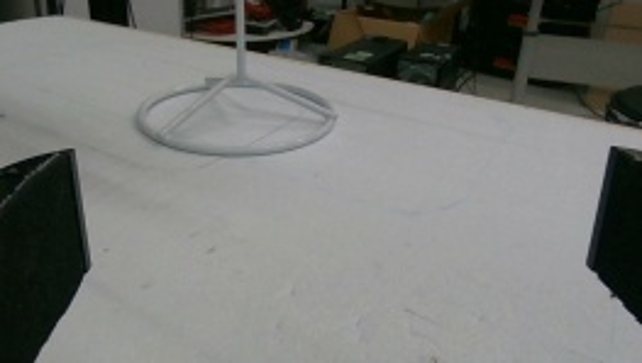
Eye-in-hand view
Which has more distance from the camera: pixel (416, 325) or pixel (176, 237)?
pixel (176, 237)
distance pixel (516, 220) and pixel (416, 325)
3.8 inches
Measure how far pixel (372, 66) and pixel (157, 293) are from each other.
59.0 inches
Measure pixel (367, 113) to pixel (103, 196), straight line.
7.8 inches
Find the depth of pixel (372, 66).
64.1 inches
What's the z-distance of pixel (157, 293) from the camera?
7.8 inches
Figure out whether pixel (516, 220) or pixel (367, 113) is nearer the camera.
pixel (516, 220)
